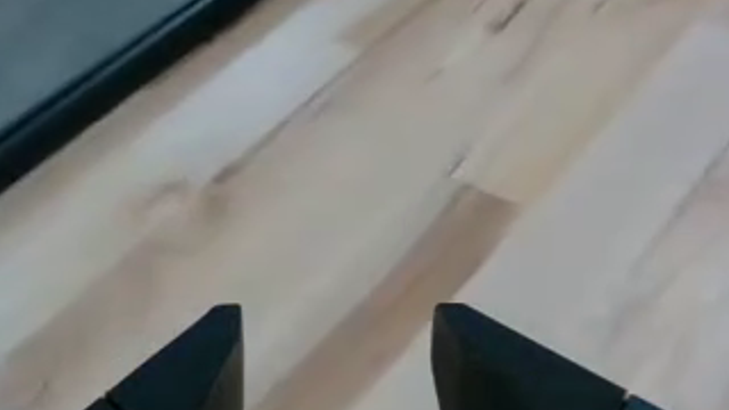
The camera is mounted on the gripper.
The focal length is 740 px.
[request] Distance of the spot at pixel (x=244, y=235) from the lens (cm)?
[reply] 31.9 centimeters.
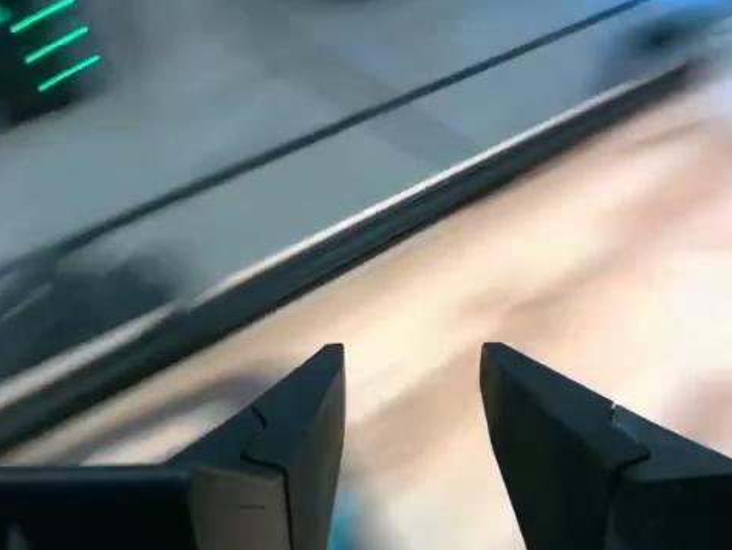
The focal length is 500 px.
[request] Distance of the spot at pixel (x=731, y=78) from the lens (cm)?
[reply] 49.3 centimeters.
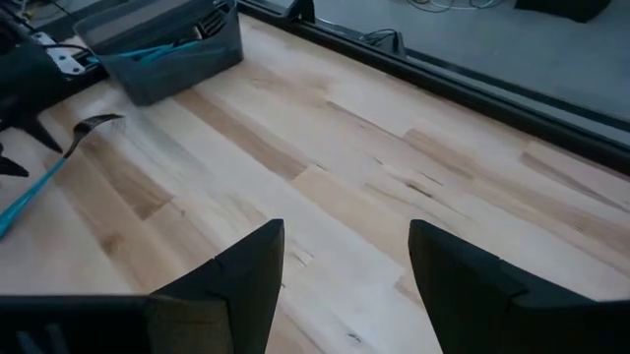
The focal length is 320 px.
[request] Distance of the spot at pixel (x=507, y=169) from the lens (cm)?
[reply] 34.0 centimeters.
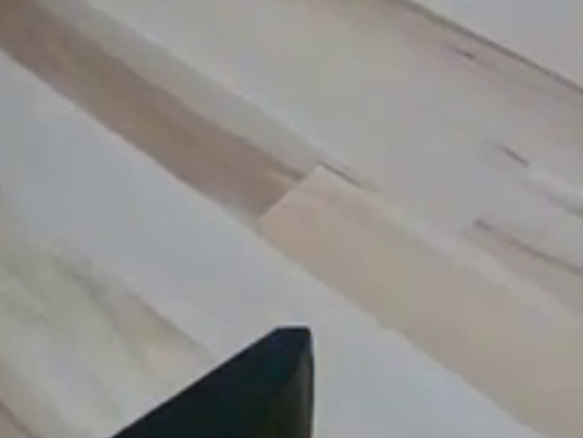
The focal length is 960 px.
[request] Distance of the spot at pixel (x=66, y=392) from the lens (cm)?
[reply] 32.3 centimeters.
